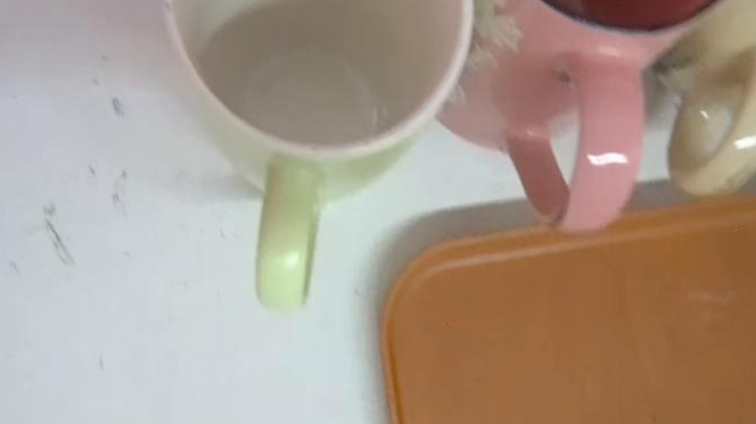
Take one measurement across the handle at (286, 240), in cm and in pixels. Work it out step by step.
Physical span ≈ 4.0 cm
Edges: (278, 312), (297, 161)
Span in pixels = √((297 − 278)² + (312 − 161)²) = 152 px
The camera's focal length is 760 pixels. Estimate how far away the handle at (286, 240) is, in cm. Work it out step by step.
Distance = focal length × physical span / span in pixels = 760 × 4.0 / 152 = 20.0 cm
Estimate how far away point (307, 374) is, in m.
0.293
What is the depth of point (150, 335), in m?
0.284
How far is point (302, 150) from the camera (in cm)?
19.7
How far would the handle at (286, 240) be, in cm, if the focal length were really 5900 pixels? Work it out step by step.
Distance = focal length × physical span / span in pixels = 5900 × 4.0 / 152 = 155.3 cm
